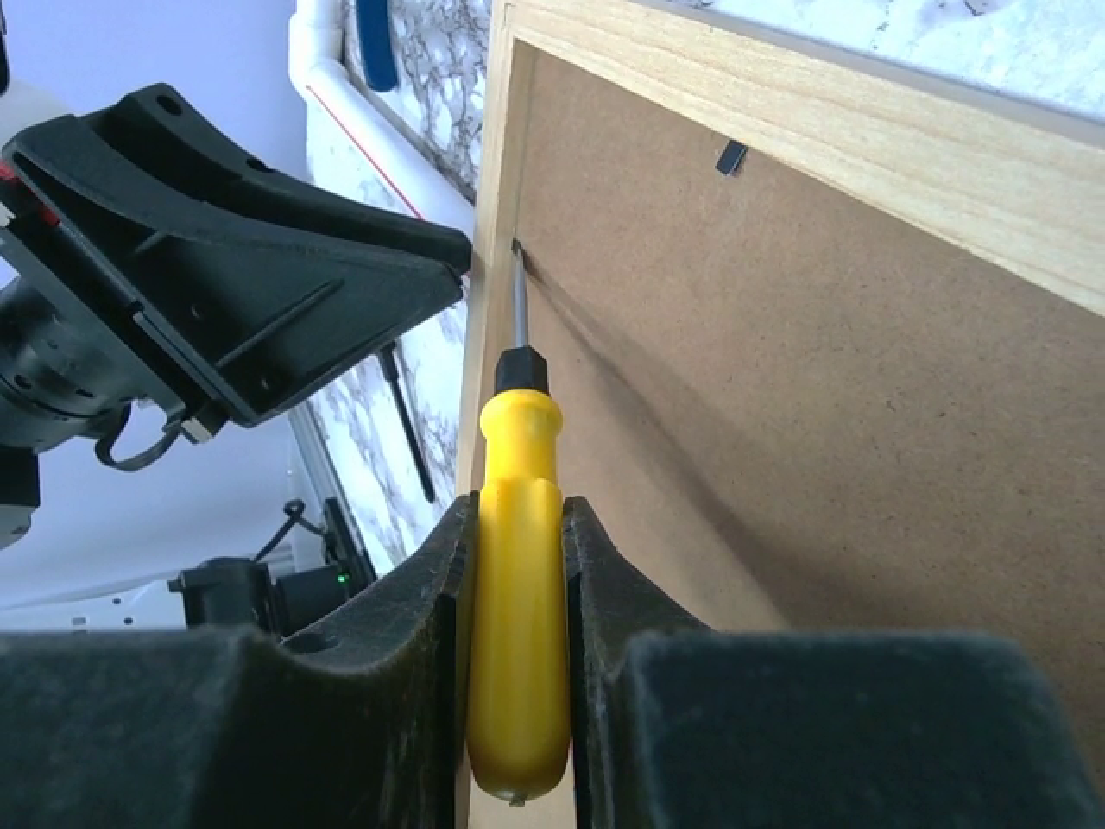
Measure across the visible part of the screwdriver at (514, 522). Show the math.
True size ~ 1.5 cm
Edges: (479, 522), (560, 522)
Size in the image = 560 - 479 = 81 px
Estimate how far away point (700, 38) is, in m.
0.12
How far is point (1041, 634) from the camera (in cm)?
8.8
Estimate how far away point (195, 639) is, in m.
0.04
